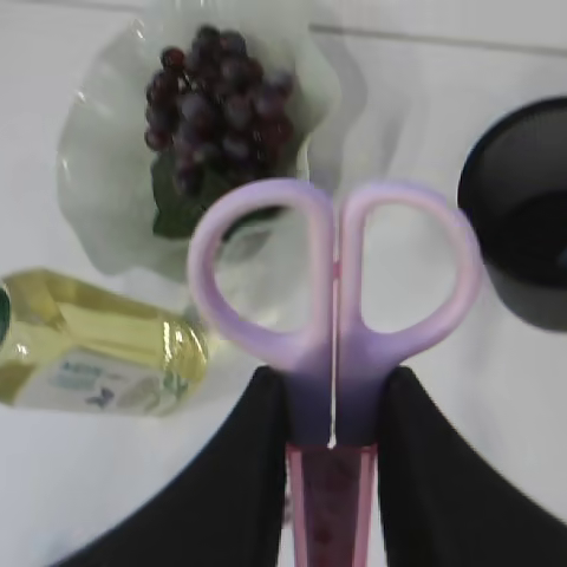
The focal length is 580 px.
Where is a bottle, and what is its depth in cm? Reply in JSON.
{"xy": [45, 339], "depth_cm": 28.6}
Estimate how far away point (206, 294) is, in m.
0.108
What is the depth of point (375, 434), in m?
0.113
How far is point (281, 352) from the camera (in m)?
0.108
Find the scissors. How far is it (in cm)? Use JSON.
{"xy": [326, 383], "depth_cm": 10.9}
